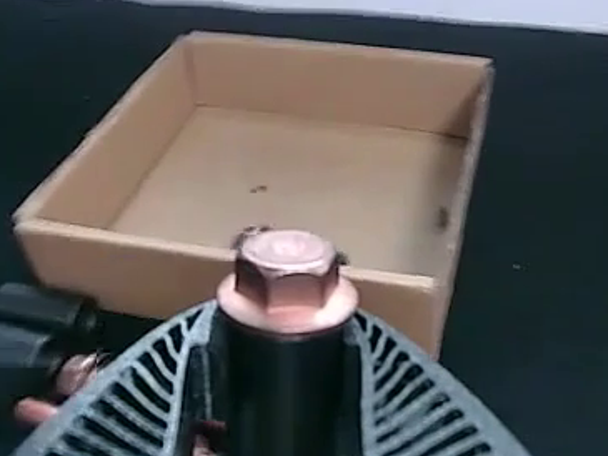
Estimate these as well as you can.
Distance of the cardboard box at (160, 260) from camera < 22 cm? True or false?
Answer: False.
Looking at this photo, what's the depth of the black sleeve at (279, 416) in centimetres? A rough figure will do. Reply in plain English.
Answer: Looks like 12 cm.
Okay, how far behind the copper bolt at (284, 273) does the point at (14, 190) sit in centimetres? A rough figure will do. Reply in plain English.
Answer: 28 cm more distance.
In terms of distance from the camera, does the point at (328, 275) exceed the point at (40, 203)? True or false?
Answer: False.
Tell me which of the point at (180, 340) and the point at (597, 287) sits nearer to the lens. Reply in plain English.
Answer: the point at (180, 340)
